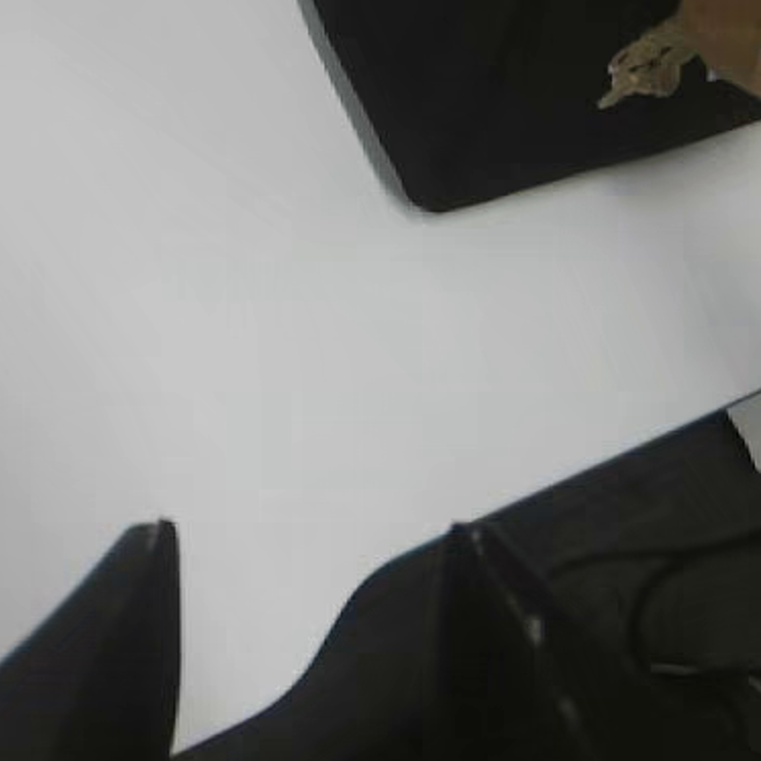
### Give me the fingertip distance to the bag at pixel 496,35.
205 millimetres

